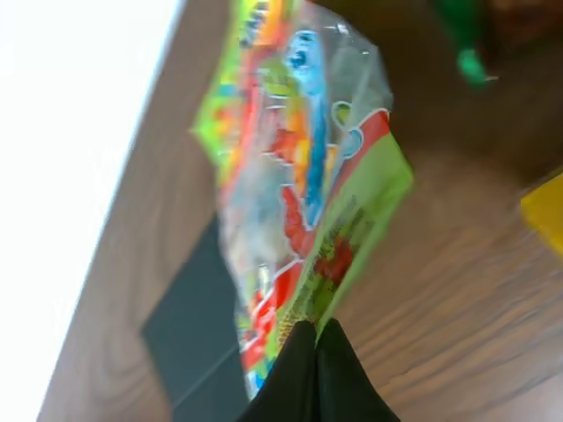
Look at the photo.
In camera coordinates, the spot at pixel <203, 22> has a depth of 9.5 inches.
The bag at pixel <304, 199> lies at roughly 6.1 inches from the camera.
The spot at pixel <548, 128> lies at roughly 4.6 inches from the camera.
